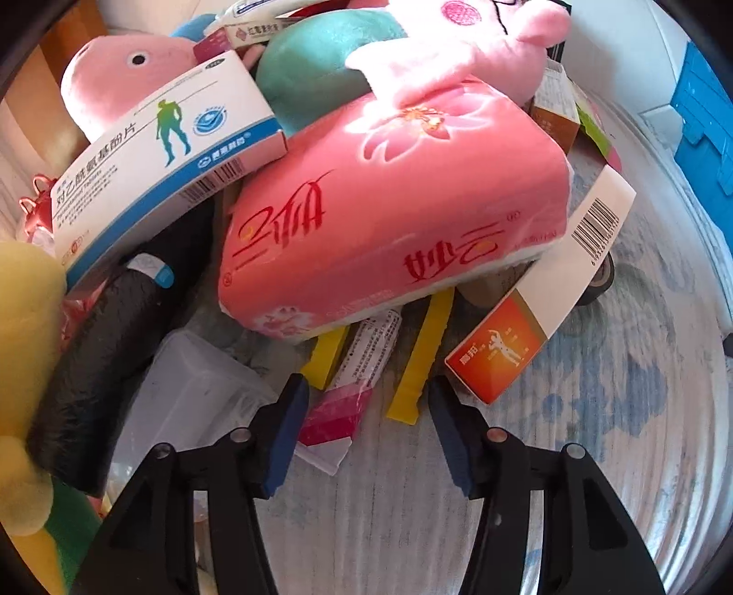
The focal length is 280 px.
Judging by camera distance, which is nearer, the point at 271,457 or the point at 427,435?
the point at 271,457

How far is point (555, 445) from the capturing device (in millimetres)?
105

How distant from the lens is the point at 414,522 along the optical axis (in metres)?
0.10

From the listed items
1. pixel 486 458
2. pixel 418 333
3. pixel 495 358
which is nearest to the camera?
pixel 486 458

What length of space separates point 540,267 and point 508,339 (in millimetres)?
30

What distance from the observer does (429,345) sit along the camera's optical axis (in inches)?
4.72

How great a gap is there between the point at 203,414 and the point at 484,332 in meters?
0.13

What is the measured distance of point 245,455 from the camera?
0.07 metres

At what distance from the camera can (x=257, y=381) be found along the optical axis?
121 millimetres

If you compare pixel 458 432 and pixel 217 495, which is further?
pixel 458 432

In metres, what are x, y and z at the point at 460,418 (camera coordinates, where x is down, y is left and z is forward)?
(0.038, -0.033, 0.086)

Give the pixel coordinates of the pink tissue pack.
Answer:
[390, 220]

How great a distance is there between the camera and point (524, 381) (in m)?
0.12

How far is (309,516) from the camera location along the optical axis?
0.335 feet

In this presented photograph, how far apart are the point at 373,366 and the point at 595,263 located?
0.10 meters

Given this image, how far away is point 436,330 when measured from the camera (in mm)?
121

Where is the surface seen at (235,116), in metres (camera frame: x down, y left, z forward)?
(-0.071, 0.047, 0.080)

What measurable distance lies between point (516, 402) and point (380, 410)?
2.62 inches
